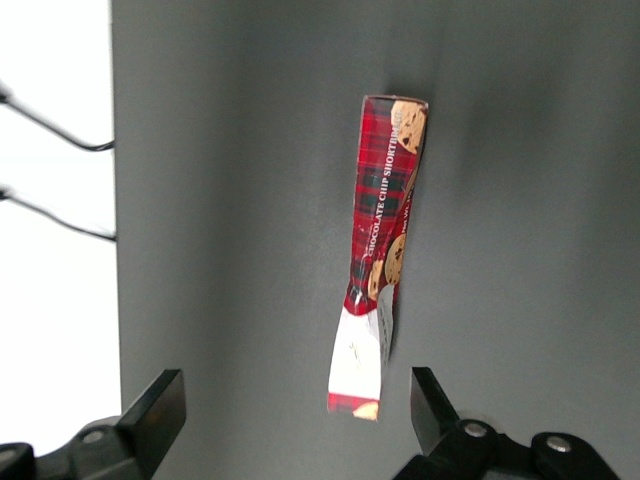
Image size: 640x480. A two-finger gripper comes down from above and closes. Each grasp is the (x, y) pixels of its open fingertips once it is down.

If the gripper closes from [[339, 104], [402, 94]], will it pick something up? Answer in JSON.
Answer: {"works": false, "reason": "finger_hits_object"}

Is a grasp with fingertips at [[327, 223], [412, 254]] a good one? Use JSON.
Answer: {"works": true}

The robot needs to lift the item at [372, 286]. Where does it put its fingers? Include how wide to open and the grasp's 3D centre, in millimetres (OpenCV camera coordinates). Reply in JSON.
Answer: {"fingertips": [[338, 261], [397, 269]], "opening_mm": 44, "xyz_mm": [33, 15, 286]}

